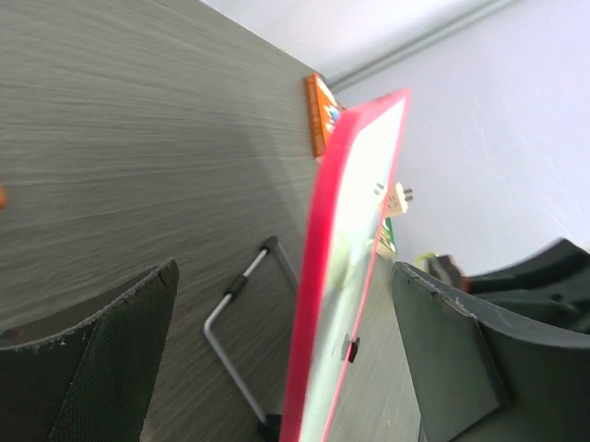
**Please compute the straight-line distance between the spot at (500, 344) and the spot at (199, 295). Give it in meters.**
approx. 0.234 m

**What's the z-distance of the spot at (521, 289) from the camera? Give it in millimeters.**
approx. 284 mm

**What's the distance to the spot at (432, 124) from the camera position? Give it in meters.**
approx. 0.792 m

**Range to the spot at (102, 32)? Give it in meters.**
approx. 0.270 m

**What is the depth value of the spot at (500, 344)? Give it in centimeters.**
approx. 7.1 cm

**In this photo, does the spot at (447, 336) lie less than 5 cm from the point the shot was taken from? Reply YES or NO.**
NO

